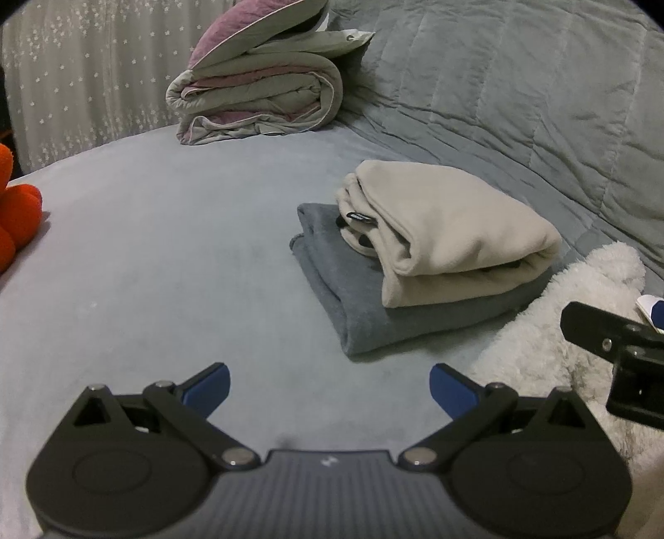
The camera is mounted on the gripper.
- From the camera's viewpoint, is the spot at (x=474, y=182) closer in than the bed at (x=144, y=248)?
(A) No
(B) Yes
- B
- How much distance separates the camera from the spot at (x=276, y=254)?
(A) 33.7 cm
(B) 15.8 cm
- A
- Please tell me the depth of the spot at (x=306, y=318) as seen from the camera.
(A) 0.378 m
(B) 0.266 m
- B
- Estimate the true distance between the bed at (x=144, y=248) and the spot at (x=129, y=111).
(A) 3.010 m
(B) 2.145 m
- B
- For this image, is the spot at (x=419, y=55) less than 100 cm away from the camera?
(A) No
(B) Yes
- B
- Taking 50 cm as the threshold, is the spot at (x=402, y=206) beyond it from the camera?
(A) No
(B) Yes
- A
